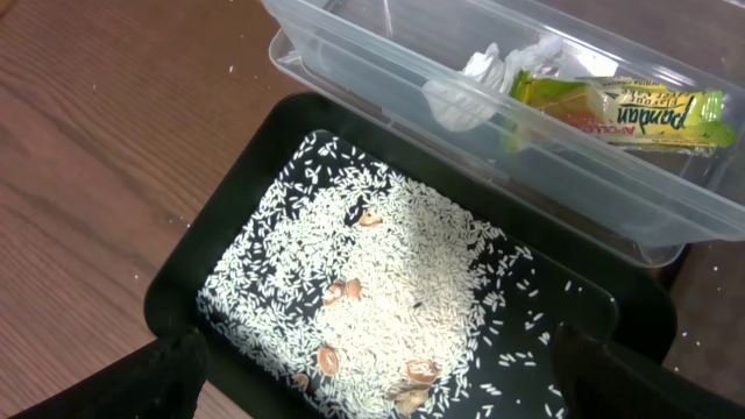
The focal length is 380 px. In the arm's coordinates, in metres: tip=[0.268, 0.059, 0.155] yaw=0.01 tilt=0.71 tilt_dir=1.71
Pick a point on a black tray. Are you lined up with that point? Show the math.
Black tray: pixel (306, 114)
Spot straight below the gripper: (400, 321)
Gap right in the image ≈ -0.065 m
Gap up in the image ≈ 0.143 m
Image right, in the arm's axes = (cos(yaw), sin(yaw)) = (cos(0.01), sin(0.01)) = (1.000, 0.010)
Image up, in the arm's axes = (-sin(yaw), cos(yaw)) = (-0.010, 1.000)
Move = gap right × image right + gap up × image up = -0.065 × (1.000, 0.010) + 0.143 × (-0.010, 1.000) = (-0.066, 0.142) m
Target = tip + move = (0.268, 0.059) + (-0.066, 0.142) = (0.202, 0.201) m
Distance to move = √((-0.066)² + 0.142²) = 0.157 m
Lined up (within 0.02 m)? 0.157 ≥ 0.02, so no
